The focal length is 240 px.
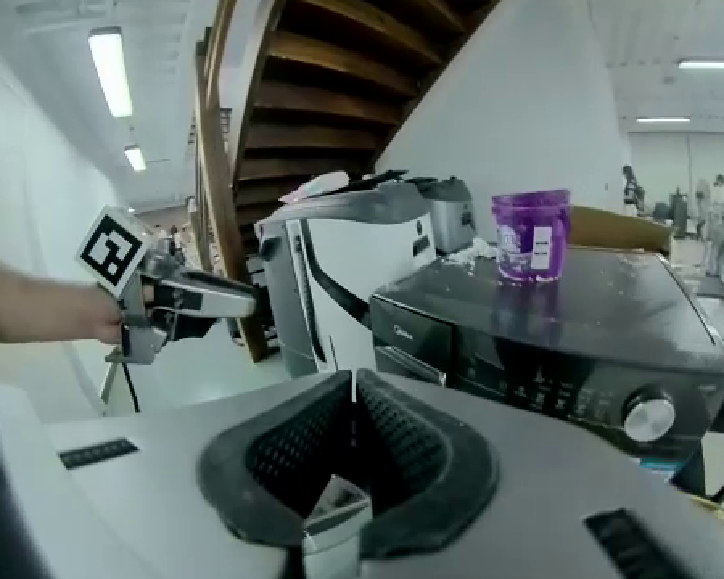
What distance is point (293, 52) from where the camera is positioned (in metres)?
0.777

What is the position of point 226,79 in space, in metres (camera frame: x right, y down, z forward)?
(-1.048, -1.561, 1.297)

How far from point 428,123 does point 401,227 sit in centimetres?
127.0

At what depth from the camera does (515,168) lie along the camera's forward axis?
1223 millimetres

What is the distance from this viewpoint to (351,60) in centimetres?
98.3

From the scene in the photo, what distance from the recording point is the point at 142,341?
20.7 cm

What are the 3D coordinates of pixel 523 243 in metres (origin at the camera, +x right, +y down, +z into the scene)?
(0.314, -0.082, 0.418)

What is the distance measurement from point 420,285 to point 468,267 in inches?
6.03

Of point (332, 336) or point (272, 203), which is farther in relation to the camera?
point (272, 203)

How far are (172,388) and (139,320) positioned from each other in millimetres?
1842

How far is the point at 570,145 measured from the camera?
3.208ft

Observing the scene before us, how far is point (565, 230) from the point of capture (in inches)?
15.24

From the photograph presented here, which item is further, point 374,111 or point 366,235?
point 374,111

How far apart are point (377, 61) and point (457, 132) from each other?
27.43 inches

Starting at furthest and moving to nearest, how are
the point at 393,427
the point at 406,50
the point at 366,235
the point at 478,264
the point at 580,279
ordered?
the point at 406,50 > the point at 366,235 > the point at 478,264 > the point at 580,279 > the point at 393,427

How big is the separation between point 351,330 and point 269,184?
140.9 cm

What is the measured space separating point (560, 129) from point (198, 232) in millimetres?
3968

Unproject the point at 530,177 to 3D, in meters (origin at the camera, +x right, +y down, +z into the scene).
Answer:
(1.014, -0.640, 1.193)

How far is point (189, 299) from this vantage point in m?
0.214

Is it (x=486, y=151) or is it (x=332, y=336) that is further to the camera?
(x=486, y=151)

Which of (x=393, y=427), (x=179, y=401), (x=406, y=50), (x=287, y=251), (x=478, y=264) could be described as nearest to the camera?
(x=393, y=427)

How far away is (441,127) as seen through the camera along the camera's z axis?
1424 mm

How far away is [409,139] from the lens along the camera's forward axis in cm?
162.5
